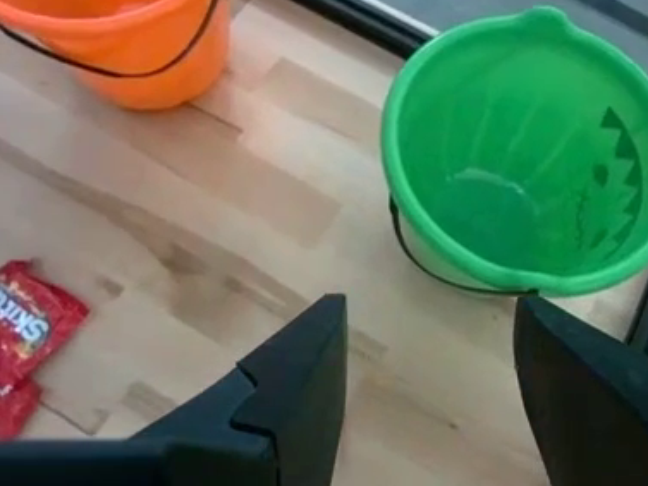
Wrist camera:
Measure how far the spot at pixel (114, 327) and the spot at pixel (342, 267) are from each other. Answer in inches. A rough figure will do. Looks like 6 inches.
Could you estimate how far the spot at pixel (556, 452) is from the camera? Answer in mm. 84 millimeters or so.
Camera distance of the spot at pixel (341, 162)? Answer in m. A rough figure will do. It's about 0.43 meters away.
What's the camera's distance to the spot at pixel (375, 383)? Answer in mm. Maybe 380 millimeters.
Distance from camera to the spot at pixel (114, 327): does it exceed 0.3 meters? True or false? True.
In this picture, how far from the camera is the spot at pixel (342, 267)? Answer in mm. I'd estimate 407 millimeters.
